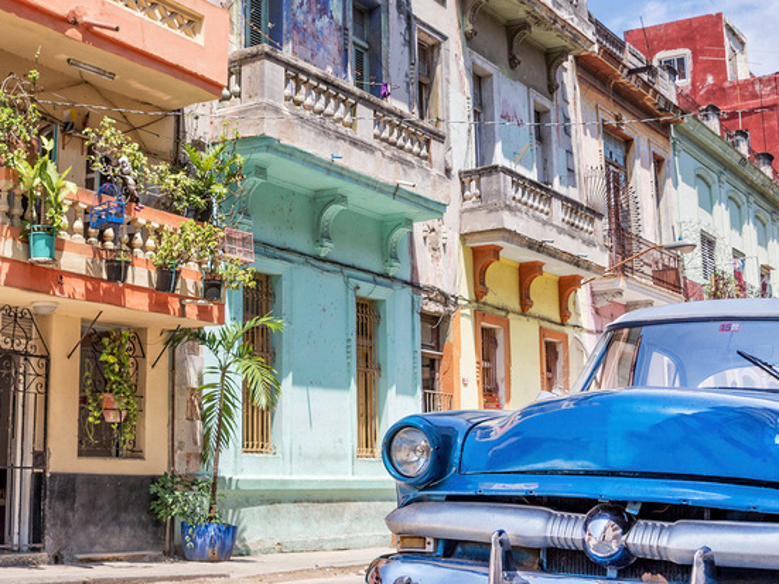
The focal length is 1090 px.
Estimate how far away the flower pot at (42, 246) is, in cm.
1054.7
